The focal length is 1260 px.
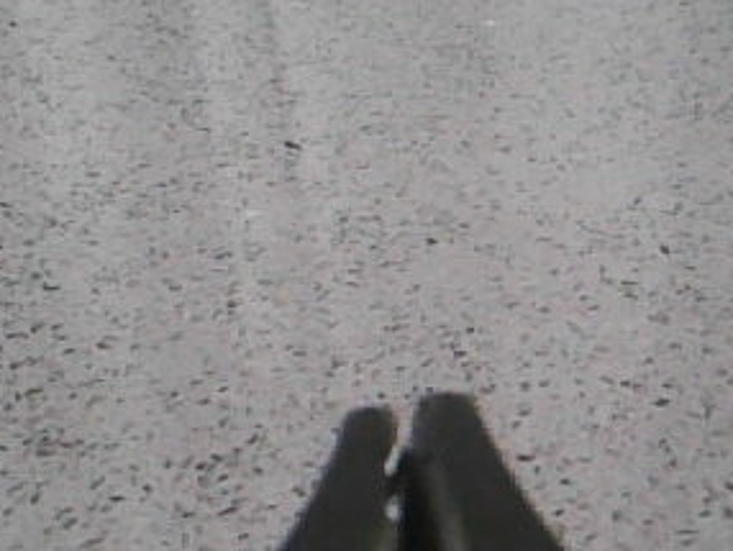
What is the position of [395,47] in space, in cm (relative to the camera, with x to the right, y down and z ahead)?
(0.9, -6.9, 37.6)

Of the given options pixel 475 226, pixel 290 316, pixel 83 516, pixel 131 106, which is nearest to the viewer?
pixel 83 516

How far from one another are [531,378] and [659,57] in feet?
0.517

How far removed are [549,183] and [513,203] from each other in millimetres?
14

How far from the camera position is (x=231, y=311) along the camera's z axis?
266 millimetres

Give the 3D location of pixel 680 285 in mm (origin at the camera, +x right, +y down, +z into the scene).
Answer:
(67, 2, 270)

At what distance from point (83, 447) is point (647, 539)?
0.100 m

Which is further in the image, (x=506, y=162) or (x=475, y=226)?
(x=506, y=162)

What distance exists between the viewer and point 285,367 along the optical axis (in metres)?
0.250

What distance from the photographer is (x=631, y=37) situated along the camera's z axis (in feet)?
1.247

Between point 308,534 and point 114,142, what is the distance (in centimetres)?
25.3

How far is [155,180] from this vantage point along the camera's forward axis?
0.312 meters

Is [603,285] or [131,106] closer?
[603,285]

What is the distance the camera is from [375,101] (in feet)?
1.137

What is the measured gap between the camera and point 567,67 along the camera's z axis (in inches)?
14.23

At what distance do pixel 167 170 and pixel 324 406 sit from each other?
0.100 m

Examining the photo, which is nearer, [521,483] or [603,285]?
[521,483]

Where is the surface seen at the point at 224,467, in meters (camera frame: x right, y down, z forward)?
(-0.025, 0.034, 0.228)

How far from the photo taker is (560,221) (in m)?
0.292

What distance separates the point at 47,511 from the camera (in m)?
0.221

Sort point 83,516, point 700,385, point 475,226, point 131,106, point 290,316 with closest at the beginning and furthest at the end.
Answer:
point 83,516, point 700,385, point 290,316, point 475,226, point 131,106

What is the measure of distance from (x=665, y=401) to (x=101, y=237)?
0.132 meters

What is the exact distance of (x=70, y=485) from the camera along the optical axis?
0.739 ft
